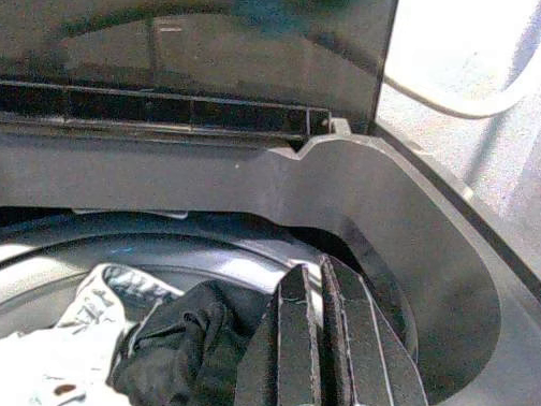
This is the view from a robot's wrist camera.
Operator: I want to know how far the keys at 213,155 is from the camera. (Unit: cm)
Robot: no keys in this image
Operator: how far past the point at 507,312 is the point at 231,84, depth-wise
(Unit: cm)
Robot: ~16.6 cm
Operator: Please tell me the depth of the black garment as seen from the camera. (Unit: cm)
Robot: ~35.5 cm
